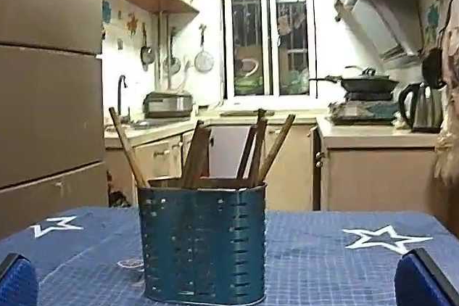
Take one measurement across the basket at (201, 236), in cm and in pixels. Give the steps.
True span ≈ 13.9 cm
Edges: (142, 243), (264, 243)
Apparent span = 264 − 142 = 122 px
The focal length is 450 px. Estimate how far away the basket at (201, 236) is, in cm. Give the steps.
Distance = focal length × true span ÷ apparent span = 450 × 13.9 ÷ 122 = 51.3 cm
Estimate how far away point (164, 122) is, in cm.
287.2
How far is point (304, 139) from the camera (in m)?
3.055
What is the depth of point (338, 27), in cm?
346.7
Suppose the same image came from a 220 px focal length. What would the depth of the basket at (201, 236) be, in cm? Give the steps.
Distance = focal length × true span ÷ apparent span = 220 × 13.9 ÷ 122 = 25.1 cm
